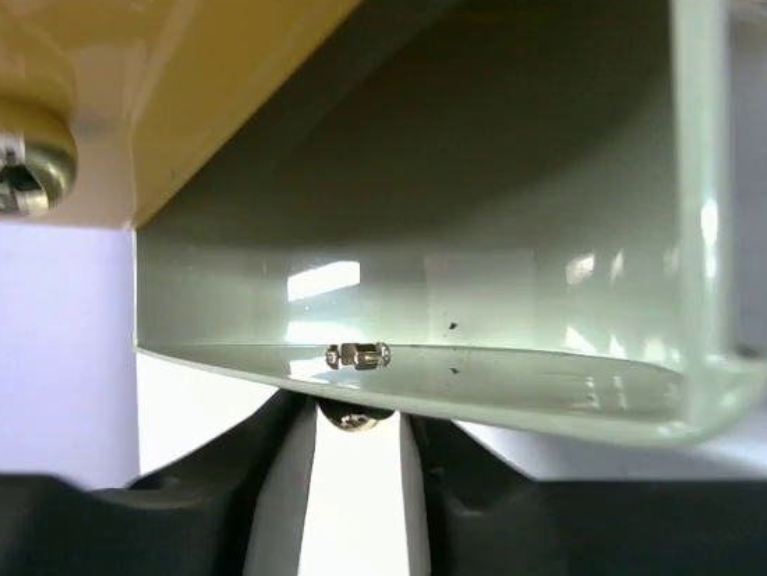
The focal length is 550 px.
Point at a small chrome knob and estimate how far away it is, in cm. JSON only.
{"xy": [6, 154], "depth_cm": 9.3}
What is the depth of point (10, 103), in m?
0.092
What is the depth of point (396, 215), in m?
0.180
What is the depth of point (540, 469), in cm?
17.0
